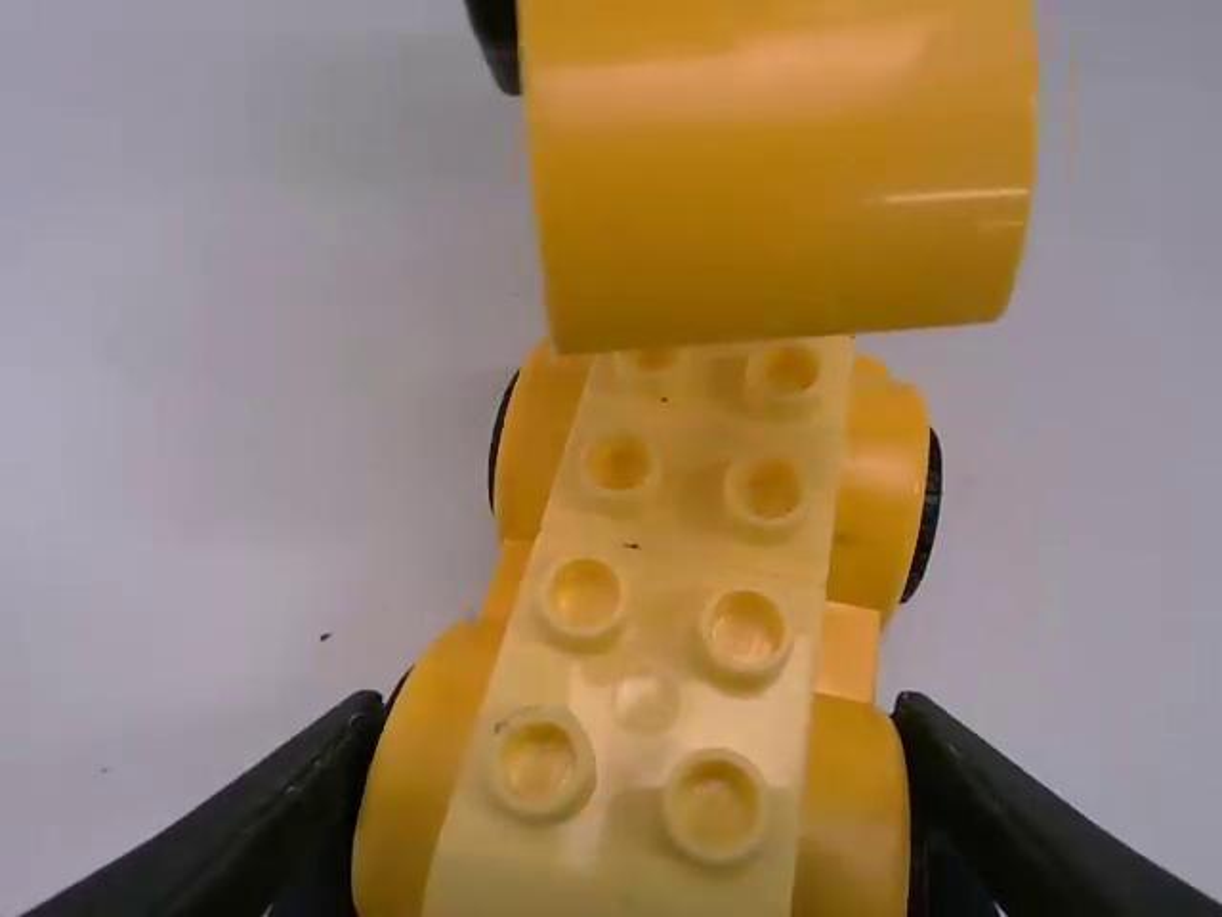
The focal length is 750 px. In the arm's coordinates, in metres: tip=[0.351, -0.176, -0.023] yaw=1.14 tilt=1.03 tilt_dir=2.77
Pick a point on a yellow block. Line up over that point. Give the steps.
Yellow block: at (760, 167)
Where the gripper would land: (631, 736)
Gap right in the picture ≈ 0.015 m
Gap up in the picture ≈ 0.019 m
Picture right, in the arm's axes = (cos(yaw), sin(yaw)) = (cos(1.14), sin(1.14)) = (0.418, 0.909)
Picture up, in the arm's axes = (-sin(yaw), cos(yaw)) = (-0.909, 0.418)
Move = gap right · picture right + gap up · picture up = 0.015 · (0.418, 0.909) + 0.019 · (-0.909, 0.418) = (-0.011, 0.022) m
New position = tip + move = (0.351, -0.176) + (-0.011, 0.022) = (0.340, -0.154) m
Length of the move = √((-0.011)² + 0.022²) = 0.025 m
Lined up already (within 0.02 m)? 0.025 ≥ 0.02, so no
